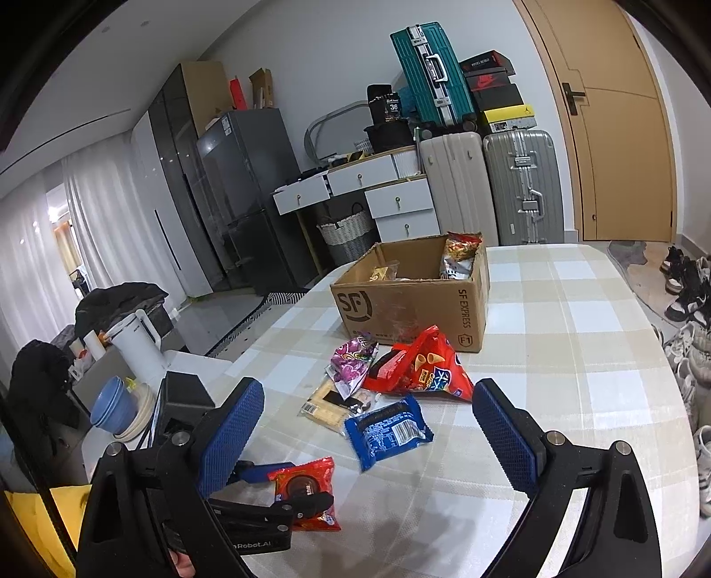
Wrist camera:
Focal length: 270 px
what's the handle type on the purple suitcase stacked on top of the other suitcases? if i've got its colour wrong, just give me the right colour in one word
teal
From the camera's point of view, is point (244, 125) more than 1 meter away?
Yes
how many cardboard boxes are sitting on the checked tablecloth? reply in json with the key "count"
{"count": 1}
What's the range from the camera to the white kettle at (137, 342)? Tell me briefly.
About 0.716 meters from the camera.
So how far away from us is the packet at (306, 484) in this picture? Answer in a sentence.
The packet at (306, 484) sits about 0.203 meters away.
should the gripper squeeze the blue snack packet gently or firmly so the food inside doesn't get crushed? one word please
gently
